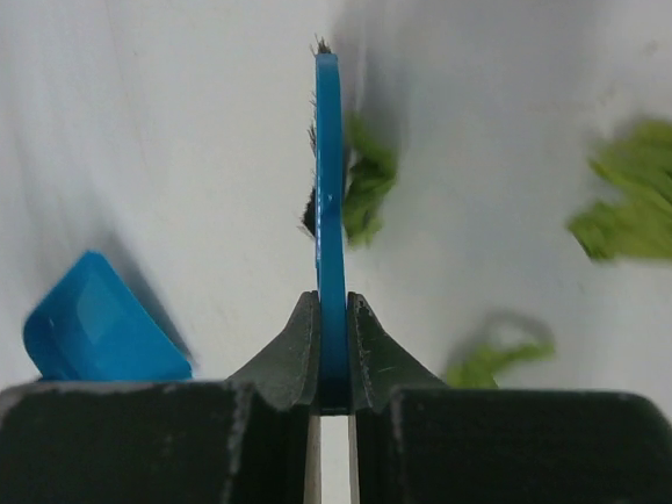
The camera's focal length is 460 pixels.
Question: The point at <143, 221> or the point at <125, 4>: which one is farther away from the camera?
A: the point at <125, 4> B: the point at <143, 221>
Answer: B

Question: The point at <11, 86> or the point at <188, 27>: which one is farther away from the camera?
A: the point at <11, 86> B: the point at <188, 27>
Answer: A

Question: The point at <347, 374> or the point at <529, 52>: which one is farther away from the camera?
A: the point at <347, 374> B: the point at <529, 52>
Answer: B

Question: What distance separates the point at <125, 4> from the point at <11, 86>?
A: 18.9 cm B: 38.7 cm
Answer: A

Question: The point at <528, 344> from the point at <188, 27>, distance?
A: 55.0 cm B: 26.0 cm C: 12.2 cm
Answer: B

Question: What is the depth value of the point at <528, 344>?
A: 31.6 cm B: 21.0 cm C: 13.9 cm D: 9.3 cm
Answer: B

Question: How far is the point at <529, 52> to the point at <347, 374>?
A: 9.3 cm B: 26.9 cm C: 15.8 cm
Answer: C

